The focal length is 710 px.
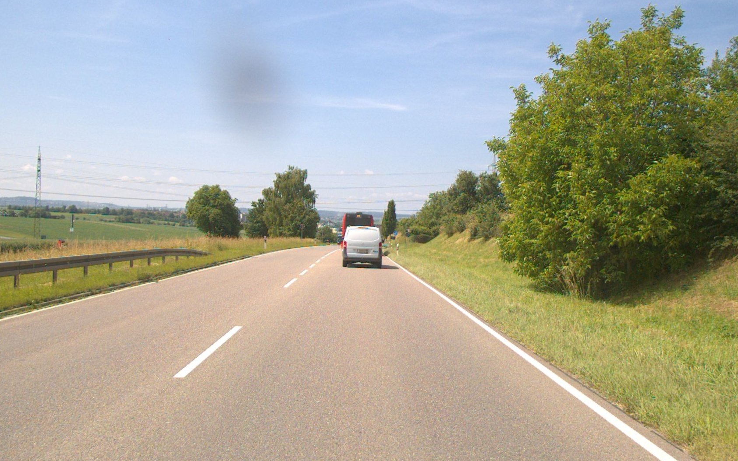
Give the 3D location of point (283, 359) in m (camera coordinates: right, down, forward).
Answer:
(-1.03, 1.49, 8.55)

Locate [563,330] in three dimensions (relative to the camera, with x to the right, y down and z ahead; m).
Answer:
(2.78, 1.37, 10.09)

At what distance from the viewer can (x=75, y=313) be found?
13118 millimetres

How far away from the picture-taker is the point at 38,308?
44.8 ft

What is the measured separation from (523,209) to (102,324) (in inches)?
469

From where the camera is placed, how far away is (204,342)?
9.75 m

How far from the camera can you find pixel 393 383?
7.25m

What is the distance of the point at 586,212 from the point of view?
58.0 ft

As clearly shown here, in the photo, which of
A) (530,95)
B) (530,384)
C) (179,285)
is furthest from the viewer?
(530,95)

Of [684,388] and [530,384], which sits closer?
[684,388]

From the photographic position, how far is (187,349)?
9.08 metres

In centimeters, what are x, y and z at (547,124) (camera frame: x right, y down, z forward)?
(505, -287, 1994)

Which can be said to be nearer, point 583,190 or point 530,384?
point 530,384

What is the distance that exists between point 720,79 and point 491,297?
1084cm

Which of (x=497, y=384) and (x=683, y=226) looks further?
(x=683, y=226)

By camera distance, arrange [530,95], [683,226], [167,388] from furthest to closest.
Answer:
[530,95], [683,226], [167,388]

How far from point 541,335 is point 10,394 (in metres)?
6.64

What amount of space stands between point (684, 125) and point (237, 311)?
39.0ft

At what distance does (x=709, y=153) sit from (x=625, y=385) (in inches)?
468

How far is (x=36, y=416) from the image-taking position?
5.83m

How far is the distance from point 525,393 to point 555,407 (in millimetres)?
538

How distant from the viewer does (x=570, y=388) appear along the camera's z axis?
7.14 metres

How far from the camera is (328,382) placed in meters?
7.24
